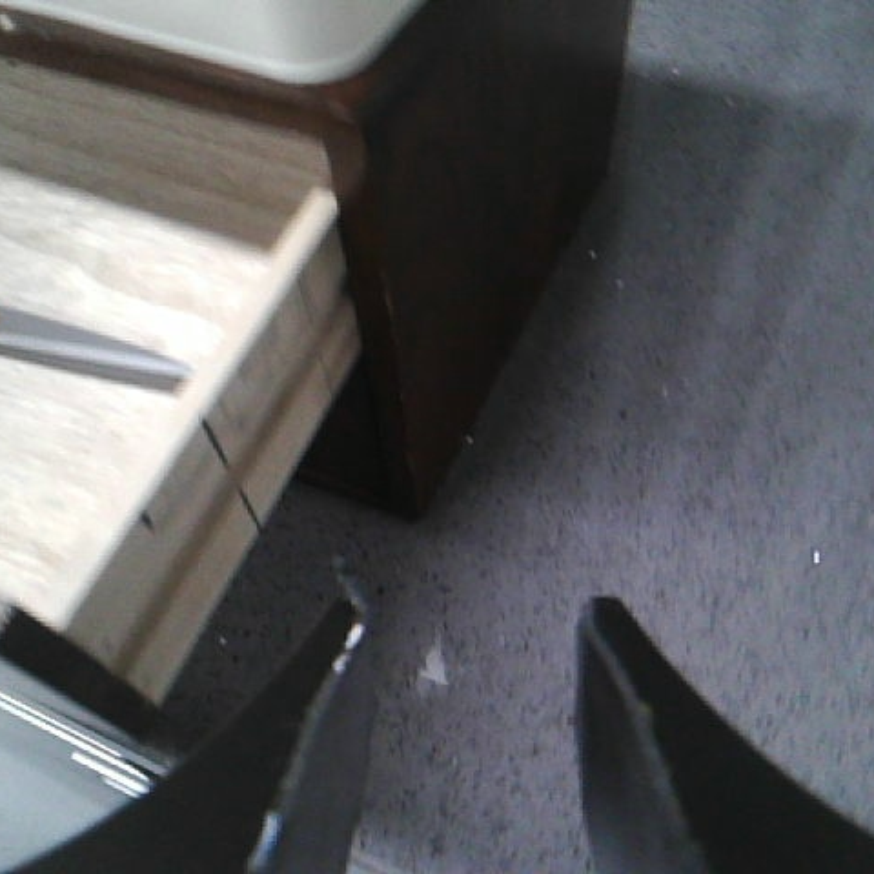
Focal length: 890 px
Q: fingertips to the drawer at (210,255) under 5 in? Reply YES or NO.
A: NO
